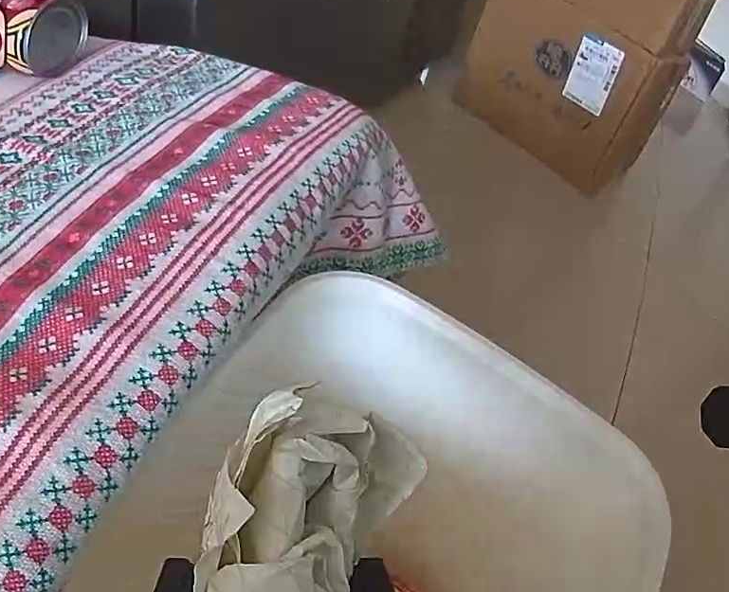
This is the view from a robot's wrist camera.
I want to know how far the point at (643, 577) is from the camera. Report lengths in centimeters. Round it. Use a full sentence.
The distance from the camera to the point at (643, 577) is 23 cm.
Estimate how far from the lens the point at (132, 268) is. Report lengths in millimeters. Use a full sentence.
The point at (132, 268) appears at a camera distance of 197 mm.
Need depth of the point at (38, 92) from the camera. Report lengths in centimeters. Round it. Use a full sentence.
From the lens, the point at (38, 92) is about 28 cm away.
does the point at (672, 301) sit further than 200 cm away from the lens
no
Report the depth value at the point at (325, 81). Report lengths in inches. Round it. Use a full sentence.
The point at (325, 81) sits 29 in from the camera.
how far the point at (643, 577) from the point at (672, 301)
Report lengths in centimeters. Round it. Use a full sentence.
The real-world distance between the point at (643, 577) and the point at (672, 301) is approximately 82 cm.
